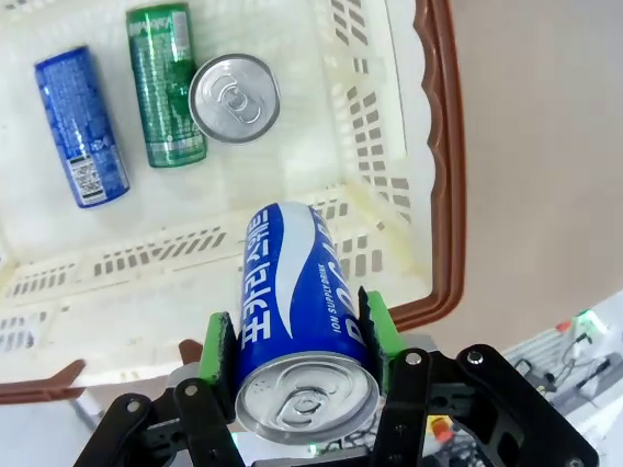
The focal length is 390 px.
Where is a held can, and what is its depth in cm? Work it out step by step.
Position in the image: (295, 302)
Edges: (240, 323), (357, 323)
Apparent size = 357 - 240 = 117 px
Physical size ≈ 4.1 cm
Distance from the camera = focal length · physical size / apparent size = 390 · 4.1 / 117 = 13.7 cm
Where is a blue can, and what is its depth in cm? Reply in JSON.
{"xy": [82, 126], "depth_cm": 28.0}
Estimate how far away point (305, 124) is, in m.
0.352
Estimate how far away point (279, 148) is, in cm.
35.8
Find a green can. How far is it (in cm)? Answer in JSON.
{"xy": [166, 82], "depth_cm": 27.8}
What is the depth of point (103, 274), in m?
0.315
